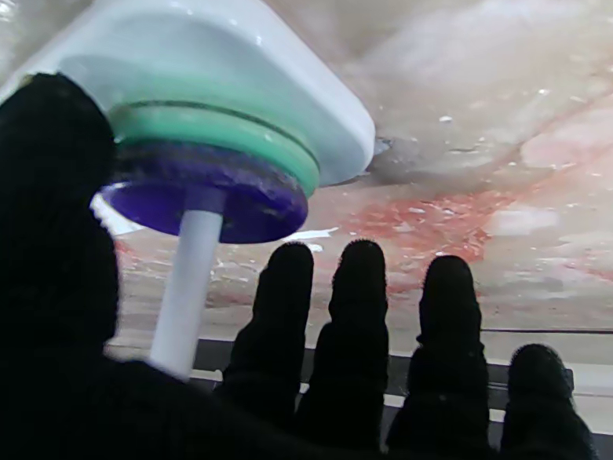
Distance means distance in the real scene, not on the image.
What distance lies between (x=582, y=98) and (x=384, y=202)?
0.086 metres

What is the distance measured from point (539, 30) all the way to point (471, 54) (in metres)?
0.015

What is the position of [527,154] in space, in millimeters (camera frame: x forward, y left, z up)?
(143, -74, 25)

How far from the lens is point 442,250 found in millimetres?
245

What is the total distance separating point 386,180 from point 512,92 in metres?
0.061

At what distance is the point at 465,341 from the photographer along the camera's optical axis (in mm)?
128

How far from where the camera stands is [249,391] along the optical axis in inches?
4.64

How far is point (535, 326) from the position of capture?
0.456 meters

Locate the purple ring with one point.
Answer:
[205,201]

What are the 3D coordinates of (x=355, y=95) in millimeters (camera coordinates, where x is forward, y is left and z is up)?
(114, -13, 36)

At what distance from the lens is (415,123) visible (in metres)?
0.132

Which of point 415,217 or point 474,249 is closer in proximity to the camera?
point 415,217

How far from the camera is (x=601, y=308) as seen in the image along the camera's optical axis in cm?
35.2

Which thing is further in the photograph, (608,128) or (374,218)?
(374,218)

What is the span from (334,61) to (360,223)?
0.387 ft

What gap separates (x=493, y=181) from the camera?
16.2 centimetres

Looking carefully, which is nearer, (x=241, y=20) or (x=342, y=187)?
(x=241, y=20)

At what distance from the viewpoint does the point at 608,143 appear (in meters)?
0.134

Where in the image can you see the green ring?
(217,133)
